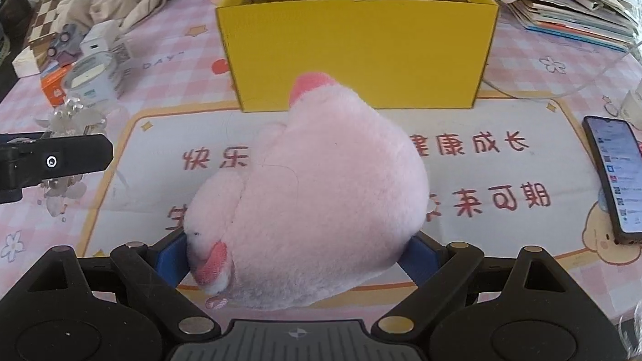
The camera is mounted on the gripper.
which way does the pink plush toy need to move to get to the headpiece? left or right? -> Left
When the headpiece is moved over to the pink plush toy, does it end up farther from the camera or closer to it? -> Closer
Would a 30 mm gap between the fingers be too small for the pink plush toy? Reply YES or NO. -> YES
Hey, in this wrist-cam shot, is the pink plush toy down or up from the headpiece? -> Down
